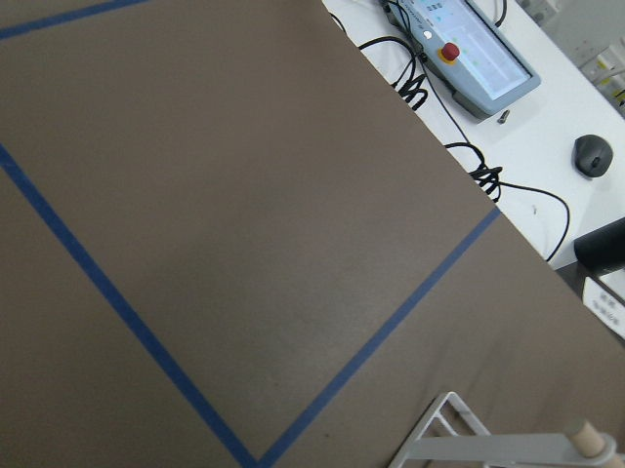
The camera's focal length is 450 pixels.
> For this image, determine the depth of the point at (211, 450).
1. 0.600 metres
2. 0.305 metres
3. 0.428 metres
2.
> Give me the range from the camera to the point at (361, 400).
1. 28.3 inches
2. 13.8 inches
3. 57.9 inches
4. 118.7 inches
2.
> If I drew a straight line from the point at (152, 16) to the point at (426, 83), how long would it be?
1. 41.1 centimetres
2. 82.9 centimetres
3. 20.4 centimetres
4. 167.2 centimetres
1.
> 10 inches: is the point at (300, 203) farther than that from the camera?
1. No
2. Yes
2.
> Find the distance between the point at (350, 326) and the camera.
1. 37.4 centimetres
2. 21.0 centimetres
1.
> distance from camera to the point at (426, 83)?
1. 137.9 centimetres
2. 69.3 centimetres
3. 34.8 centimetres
2.
